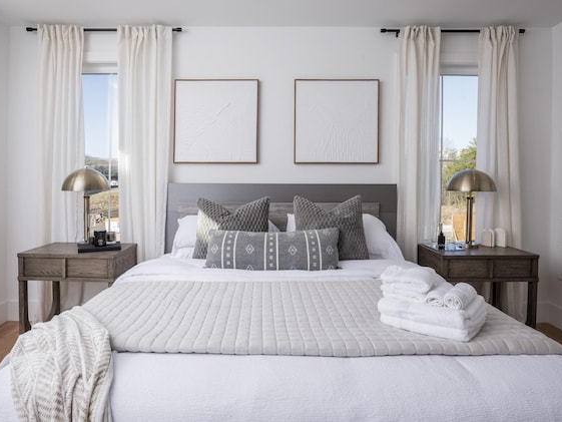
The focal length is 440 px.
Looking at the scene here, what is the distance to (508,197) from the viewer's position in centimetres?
365

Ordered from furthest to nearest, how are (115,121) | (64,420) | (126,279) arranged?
(115,121)
(126,279)
(64,420)

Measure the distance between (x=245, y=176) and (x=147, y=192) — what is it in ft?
2.70

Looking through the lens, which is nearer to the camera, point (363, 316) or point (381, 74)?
point (363, 316)

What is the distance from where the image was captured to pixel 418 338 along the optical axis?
4.95ft

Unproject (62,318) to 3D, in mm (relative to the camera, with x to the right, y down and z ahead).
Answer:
(-818, 401, 1652)

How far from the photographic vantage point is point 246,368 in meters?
1.32

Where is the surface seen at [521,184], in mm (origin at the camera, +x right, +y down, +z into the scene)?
(2031, -220, 3769)

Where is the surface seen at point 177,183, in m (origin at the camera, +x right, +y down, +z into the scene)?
(-0.85, -0.22, 3.67)

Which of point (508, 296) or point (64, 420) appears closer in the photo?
point (64, 420)

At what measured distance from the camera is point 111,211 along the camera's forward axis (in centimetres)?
390

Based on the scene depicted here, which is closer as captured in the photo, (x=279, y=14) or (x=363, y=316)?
(x=363, y=316)

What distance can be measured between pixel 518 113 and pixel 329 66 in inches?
64.0

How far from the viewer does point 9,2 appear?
3.19 metres

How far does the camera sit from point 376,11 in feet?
11.0

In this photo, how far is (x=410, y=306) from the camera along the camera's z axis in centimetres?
162

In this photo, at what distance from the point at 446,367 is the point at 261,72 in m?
2.96

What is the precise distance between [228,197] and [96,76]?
1.61 m

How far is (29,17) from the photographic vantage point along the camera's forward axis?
3.48 meters

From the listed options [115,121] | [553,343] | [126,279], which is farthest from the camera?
[115,121]

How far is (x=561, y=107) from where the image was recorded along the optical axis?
366 centimetres

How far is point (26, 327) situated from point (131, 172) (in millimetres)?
1373

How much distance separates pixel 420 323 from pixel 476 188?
2.09 m
